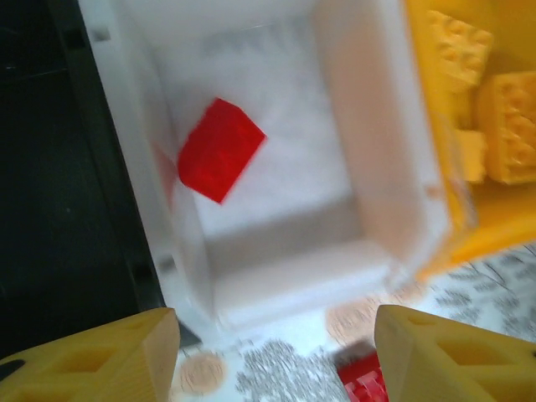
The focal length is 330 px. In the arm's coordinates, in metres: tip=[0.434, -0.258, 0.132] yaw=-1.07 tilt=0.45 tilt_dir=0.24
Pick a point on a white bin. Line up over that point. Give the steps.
White bin: at (333, 215)
Spot straight below the gripper: (253, 254)
Error right in the image: about 0.051 m
Error up in the image: about 0.023 m
Image right, in the arm's axes = (cos(yaw), sin(yaw)) = (cos(-1.07), sin(-1.07)) = (0.480, -0.877)
Image up, in the arm's axes = (-sin(yaw), cos(yaw)) = (0.877, 0.480)
Move = error right * image right + error up * image up = 0.051 * (0.480, -0.877) + 0.023 * (0.877, 0.480) = (0.045, -0.034) m
Target = tip + move = (0.434, -0.258) + (0.045, -0.034) = (0.479, -0.292) m
Distance to move = sqrt(0.045^2 + (-0.034)^2) = 0.056 m
Lined up to begin with (within 0.02 m)? 0.056 >= 0.02, so no
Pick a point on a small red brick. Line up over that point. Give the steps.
Small red brick: at (220, 146)
Spot straight below the gripper: (253, 254)
Error right in the image: about -0.017 m
Error up in the image: about 0.062 m
Image right, in the arm's axes = (cos(yaw), sin(yaw)) = (cos(-1.07), sin(-1.07)) = (0.480, -0.877)
Image up, in the arm's axes = (-sin(yaw), cos(yaw)) = (0.877, 0.480)
Move = error right * image right + error up * image up = -0.017 * (0.480, -0.877) + 0.062 * (0.877, 0.480) = (0.046, 0.045) m
Target = tip + move = (0.434, -0.258) + (0.046, 0.045) = (0.480, -0.213) m
Distance to move = sqrt(0.046^2 + 0.045^2) = 0.064 m
Lined up to begin with (within 0.02 m)? 0.064 >= 0.02, so no
